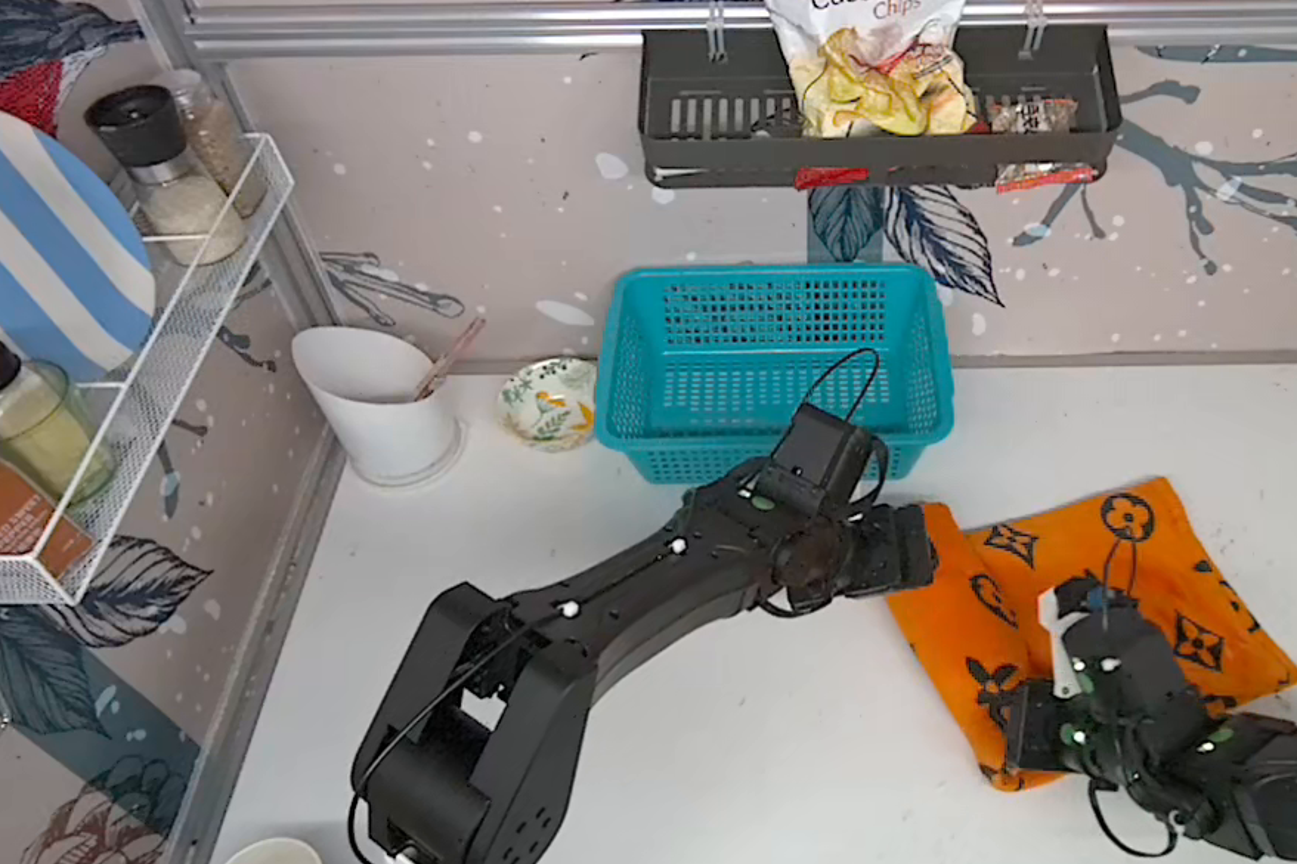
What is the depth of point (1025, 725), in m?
0.805
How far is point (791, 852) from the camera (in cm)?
87.9
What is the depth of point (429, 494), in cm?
112.8
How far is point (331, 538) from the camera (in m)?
1.111
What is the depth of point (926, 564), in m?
0.847
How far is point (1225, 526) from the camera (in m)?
1.093
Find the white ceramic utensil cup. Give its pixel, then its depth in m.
(381, 393), 1.108 m
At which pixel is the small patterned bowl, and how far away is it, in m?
(551, 405), 1.189 m
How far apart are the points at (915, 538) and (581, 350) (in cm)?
57.1
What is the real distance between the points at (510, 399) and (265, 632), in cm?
33.7
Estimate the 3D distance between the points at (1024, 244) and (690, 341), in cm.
39.1
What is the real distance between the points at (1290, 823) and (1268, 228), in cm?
77.4
